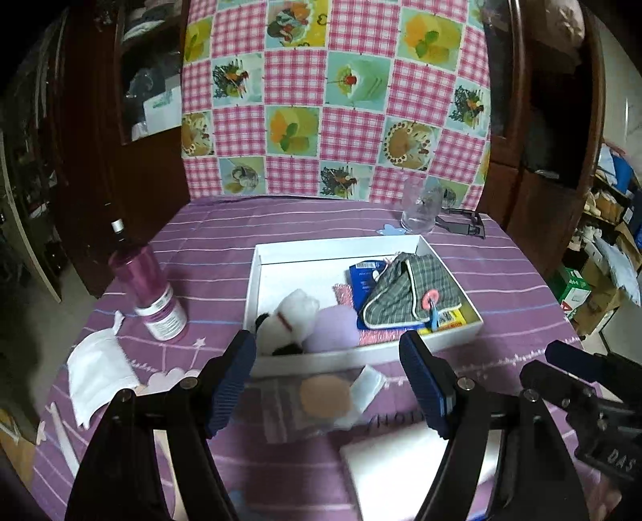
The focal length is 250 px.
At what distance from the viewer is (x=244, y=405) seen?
0.210m

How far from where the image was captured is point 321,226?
481mm

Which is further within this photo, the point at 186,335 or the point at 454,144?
the point at 454,144

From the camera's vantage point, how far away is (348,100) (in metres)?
0.394

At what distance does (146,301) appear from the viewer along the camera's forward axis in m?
0.217

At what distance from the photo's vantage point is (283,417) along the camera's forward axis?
20.1 cm

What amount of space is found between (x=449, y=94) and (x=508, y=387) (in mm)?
500

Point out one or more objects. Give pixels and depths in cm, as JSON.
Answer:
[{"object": "white box", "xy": [363, 353], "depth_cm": 22.6}, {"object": "bagged powder puff", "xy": [325, 397], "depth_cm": 21.4}]

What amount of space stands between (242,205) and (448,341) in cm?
52.4

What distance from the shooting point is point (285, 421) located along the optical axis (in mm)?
199

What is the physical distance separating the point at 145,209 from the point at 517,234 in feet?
3.822

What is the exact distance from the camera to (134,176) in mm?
547

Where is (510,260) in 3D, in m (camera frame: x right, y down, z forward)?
(0.367, -0.017, 0.392)

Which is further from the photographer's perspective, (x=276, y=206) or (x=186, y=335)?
(x=276, y=206)

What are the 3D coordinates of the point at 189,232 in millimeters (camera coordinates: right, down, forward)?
(-303, -80, 479)

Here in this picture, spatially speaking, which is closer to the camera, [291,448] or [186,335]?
[291,448]

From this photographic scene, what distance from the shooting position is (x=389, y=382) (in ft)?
0.761

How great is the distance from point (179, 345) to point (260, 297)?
131 millimetres
